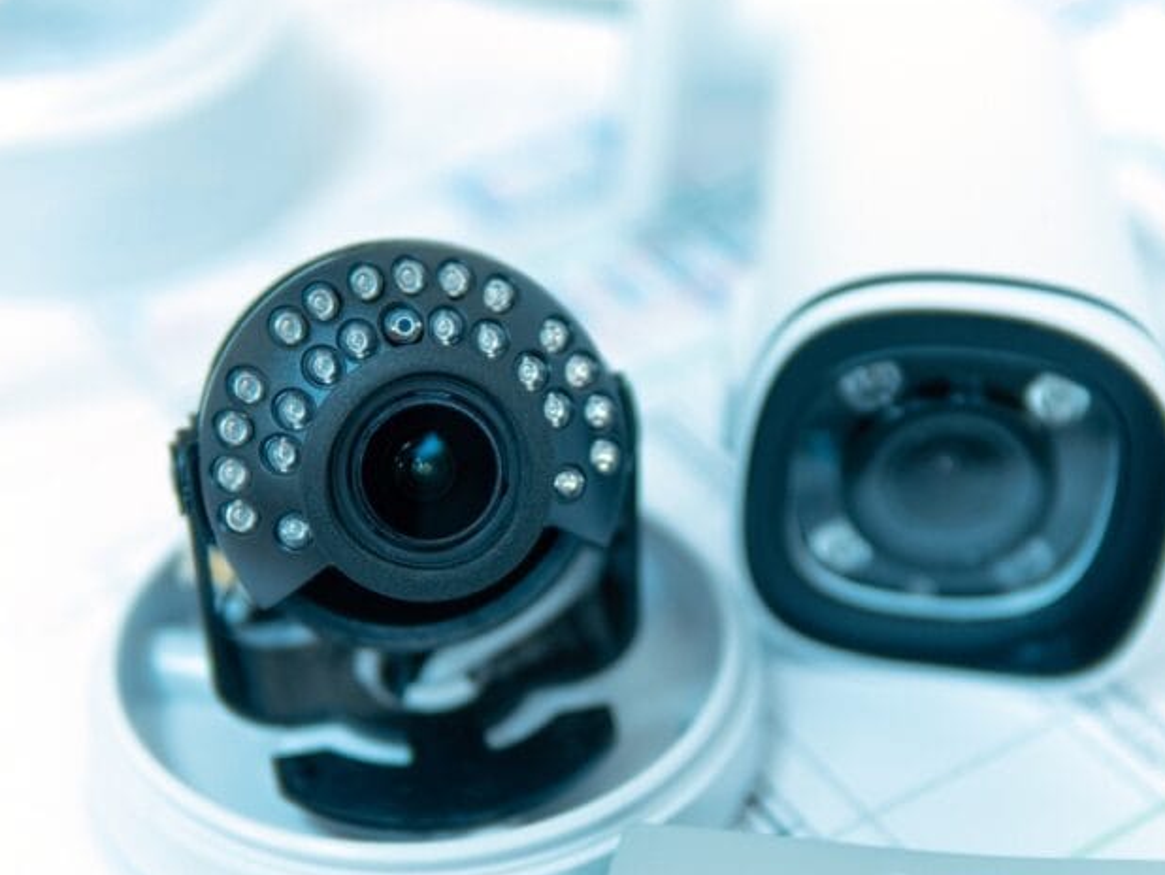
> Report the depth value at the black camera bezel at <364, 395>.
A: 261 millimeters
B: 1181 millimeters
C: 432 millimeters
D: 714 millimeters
C
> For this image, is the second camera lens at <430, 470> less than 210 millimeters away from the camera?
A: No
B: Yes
A
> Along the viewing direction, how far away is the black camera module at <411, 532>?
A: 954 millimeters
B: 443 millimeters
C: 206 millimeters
B
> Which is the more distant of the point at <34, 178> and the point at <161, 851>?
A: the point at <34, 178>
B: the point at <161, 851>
A
